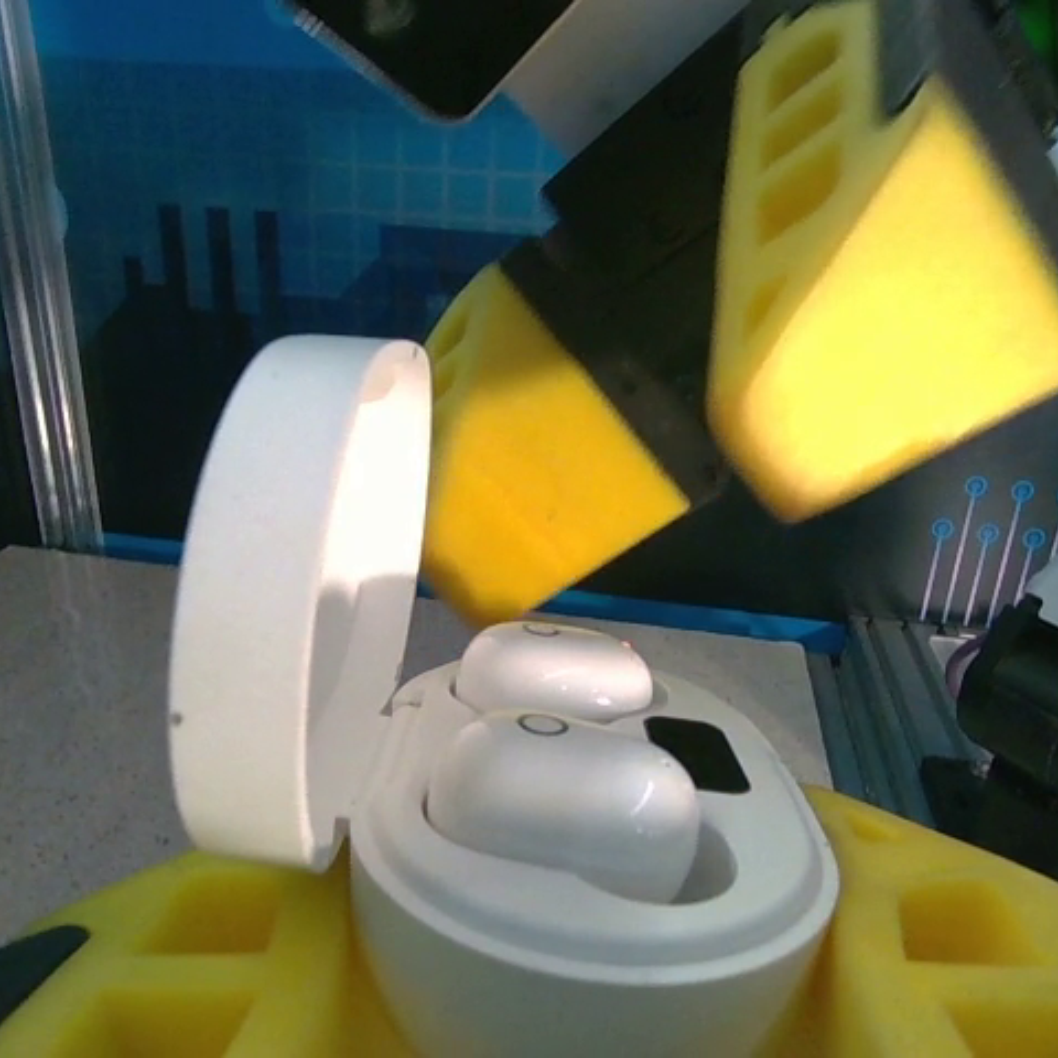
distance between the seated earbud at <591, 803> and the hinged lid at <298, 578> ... 2.7 centimeters.
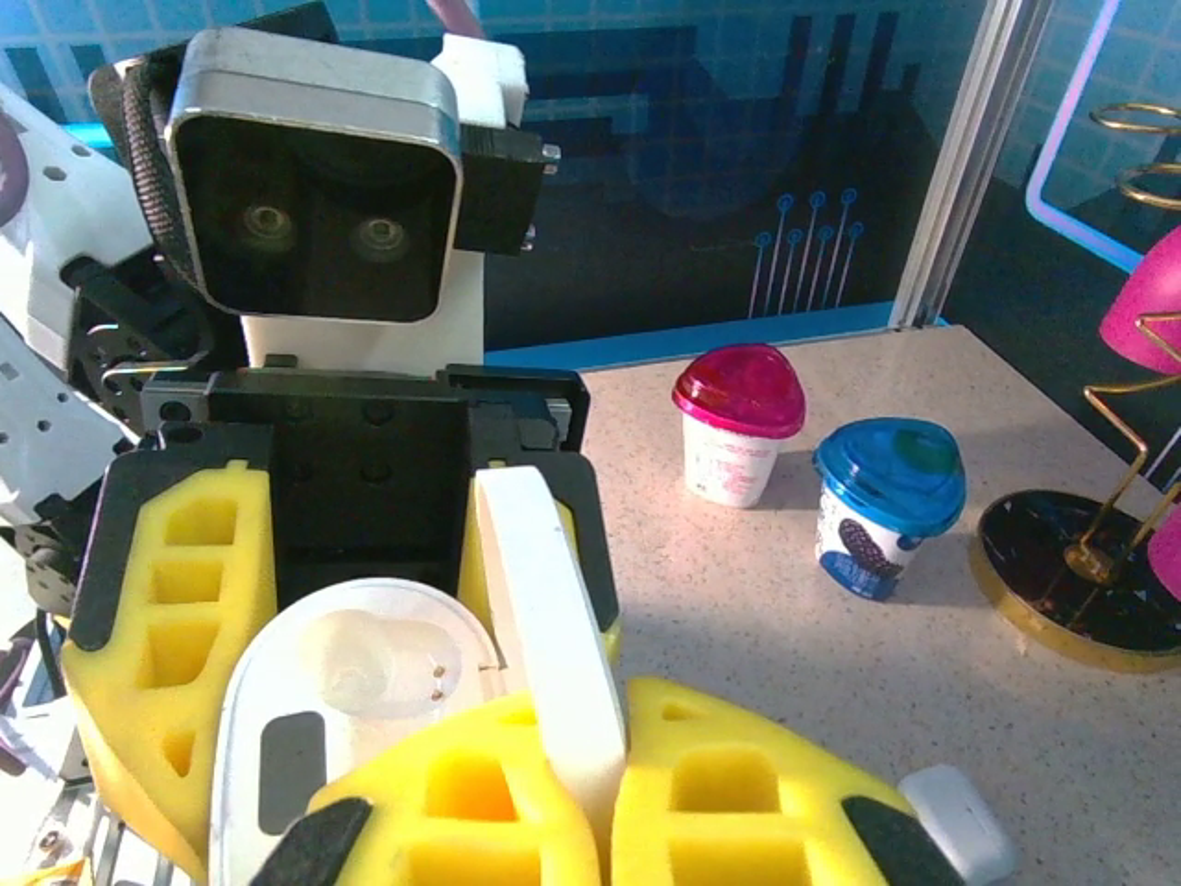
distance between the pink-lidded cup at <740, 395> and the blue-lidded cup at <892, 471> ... 12.0 centimeters.
